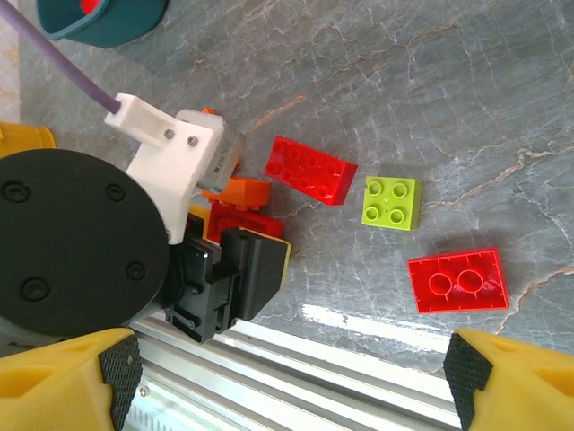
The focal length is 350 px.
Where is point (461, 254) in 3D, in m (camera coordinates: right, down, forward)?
(0.093, 0.023, 0.190)

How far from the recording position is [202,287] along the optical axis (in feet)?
0.642

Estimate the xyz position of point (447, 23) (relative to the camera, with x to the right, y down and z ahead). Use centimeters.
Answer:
(9.7, -11.6, 21.3)

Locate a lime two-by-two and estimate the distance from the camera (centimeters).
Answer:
[392, 202], 21.7 centimeters

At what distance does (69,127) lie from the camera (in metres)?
0.490

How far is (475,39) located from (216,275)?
206mm

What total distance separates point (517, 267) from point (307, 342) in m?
0.159

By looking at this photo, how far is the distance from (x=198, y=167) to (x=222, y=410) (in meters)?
0.260

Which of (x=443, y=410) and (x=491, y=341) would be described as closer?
(x=491, y=341)

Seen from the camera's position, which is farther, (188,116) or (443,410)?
(443,410)

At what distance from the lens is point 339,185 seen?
0.239 m

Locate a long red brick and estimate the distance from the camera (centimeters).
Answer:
(311, 170), 24.9 centimeters

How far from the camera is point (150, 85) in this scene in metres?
0.381

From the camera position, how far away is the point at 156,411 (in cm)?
39.4

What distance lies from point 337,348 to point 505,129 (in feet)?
0.606

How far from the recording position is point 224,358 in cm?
33.2

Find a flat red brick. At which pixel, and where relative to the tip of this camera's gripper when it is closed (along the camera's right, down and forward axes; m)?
[457,281], offset (0.093, 0.003, 0.102)

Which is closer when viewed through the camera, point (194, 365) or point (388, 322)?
point (388, 322)

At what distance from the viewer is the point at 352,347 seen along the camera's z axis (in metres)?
0.256

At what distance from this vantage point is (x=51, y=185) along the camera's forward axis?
0.330 ft
